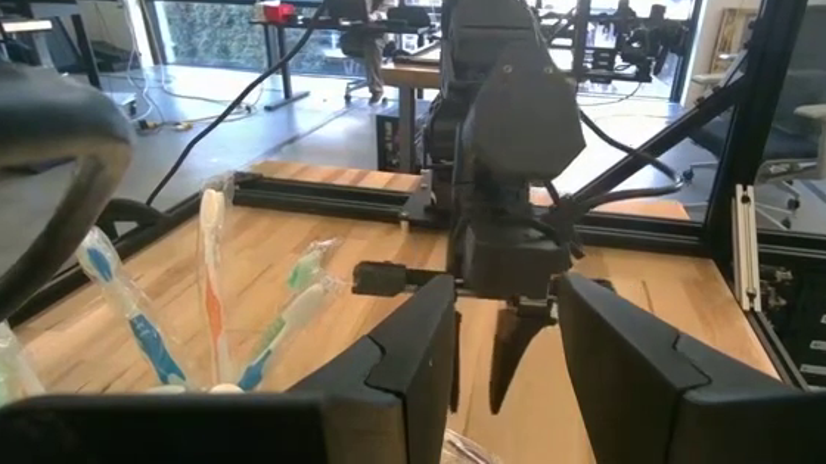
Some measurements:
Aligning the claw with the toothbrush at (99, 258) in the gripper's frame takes 20.3 centimeters to the left and 5.6 centimeters down.
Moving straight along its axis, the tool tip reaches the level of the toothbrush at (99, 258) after 12.5 centimeters.
